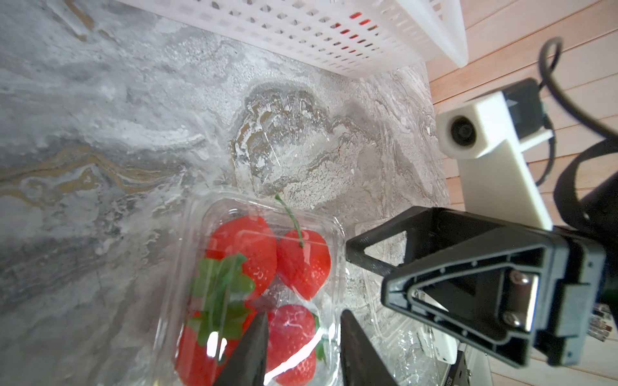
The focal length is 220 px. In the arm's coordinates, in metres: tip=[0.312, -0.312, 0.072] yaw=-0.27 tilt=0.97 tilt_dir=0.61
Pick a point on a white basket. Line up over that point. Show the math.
White basket: pixel (355, 38)
Going straight down, the gripper lands at: (242, 299)
Gap right in the image ≈ 0.040 m
Gap up in the image ≈ 0.163 m
Image right, in the arm's axes = (cos(yaw), sin(yaw)) = (cos(-0.27), sin(-0.27)) = (0.964, -0.267)
Image up, in the arm's axes = (-sin(yaw), cos(yaw)) = (0.267, 0.964)
Move = gap right * image right + gap up * image up = 0.040 * (0.964, -0.267) + 0.163 * (0.267, 0.964) = (0.082, 0.146) m
New position = tip + move = (0.312, -0.312) + (0.082, 0.146) = (0.394, -0.166) m
Distance to move = sqrt(0.082^2 + 0.146^2) = 0.167 m
Lined up before the move (within 0.02 m)? 0.167 >= 0.02, so no
